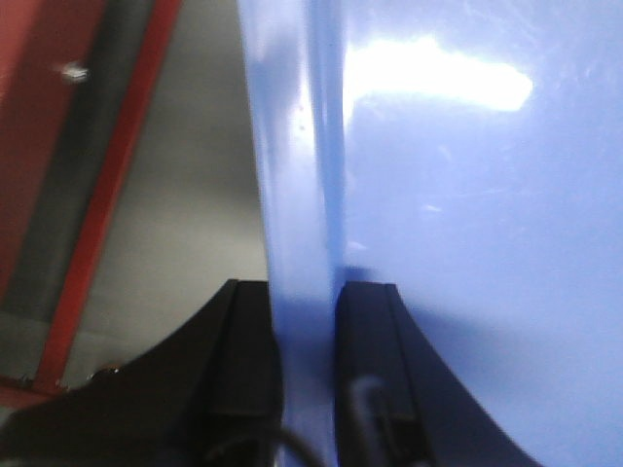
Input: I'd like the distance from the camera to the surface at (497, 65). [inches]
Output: Approximately 4.7 in
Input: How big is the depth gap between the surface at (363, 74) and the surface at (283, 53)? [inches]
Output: Approximately 1.3 in
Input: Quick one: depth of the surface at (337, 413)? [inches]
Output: Approximately 3.5 in
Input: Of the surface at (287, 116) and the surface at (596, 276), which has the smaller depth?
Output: The surface at (287, 116)
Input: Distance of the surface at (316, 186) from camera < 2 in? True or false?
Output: False
